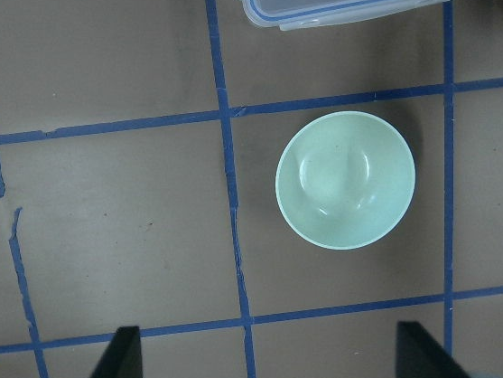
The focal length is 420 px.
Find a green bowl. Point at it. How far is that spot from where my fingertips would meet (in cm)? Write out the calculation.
Where the fingertips would meet: pixel (265, 333), depth ≈ 16.0 cm
Green bowl: pixel (346, 176), depth ≈ 45.3 cm
Ahead = object depth − fingertip depth = 45.3 − 16.0 = 29.3 cm
Right of the fingertips ≈ 10.8 cm
Down from the fingertips ≈ -6.3 cm
Distance = √(ahead² + right² + down²) = √(29.3² + 10.8² + (-6.3)²) = 31.9 cm
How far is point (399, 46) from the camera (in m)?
0.43
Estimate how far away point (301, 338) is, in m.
0.49
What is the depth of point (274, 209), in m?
0.46
